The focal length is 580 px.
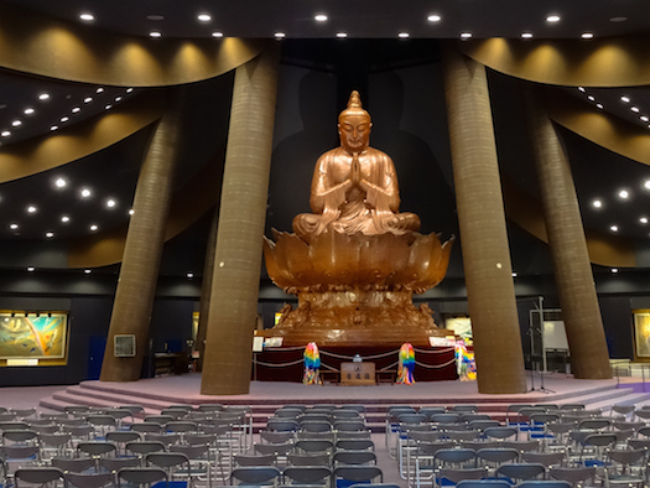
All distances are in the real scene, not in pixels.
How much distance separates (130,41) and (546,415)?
11.0 metres

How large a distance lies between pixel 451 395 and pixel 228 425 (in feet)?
20.6

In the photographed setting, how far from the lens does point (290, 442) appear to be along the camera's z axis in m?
6.40

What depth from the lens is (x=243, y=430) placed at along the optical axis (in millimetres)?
9060

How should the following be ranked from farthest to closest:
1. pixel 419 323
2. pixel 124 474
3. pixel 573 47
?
pixel 419 323, pixel 573 47, pixel 124 474

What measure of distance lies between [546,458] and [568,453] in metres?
2.06

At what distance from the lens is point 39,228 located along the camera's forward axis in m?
21.7

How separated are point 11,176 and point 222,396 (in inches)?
338

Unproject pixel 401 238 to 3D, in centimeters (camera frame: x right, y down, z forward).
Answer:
(238, -18, 1772)

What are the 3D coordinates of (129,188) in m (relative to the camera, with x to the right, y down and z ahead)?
(-6.91, -1.97, 20.72)

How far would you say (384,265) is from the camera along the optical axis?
58.3 feet

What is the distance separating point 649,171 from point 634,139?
4.94 ft

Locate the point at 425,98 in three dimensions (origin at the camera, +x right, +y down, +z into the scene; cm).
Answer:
(405, -588, 2290)

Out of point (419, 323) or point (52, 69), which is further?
point (419, 323)

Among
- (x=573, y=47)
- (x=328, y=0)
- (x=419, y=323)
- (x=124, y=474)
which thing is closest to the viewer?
(x=124, y=474)

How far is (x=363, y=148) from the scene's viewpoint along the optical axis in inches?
770

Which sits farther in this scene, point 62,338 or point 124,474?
point 62,338

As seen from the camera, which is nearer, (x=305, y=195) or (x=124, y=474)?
(x=124, y=474)

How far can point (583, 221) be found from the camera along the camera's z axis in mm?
22145

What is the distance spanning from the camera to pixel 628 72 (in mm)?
11372

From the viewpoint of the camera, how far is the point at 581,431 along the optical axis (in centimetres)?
673

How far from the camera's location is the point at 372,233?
17705mm

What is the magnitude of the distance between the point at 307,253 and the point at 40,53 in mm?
9652
